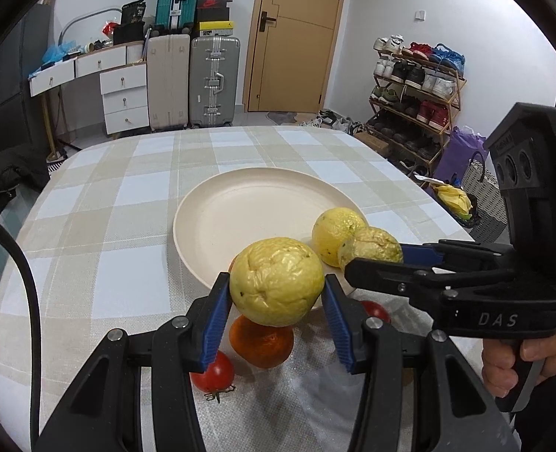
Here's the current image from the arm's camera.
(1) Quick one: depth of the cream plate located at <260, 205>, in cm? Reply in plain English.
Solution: The cream plate located at <260, 205> sits 30.6 centimeters from the camera.
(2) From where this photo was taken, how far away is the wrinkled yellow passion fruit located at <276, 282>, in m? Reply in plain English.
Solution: The distance from the camera to the wrinkled yellow passion fruit located at <276, 282> is 0.107 meters.
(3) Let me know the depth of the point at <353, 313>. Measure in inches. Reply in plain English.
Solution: In this image, the depth of the point at <353, 313> is roughly 3.4 inches.
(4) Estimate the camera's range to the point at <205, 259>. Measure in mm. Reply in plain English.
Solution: From the lens, the point at <205, 259> is about 230 millimeters away.
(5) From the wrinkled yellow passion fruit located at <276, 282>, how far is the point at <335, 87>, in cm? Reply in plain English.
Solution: Between the wrinkled yellow passion fruit located at <276, 282> and the point at <335, 87>, the distance is 351.5 centimeters.
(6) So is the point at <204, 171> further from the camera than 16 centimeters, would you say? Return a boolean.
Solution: True
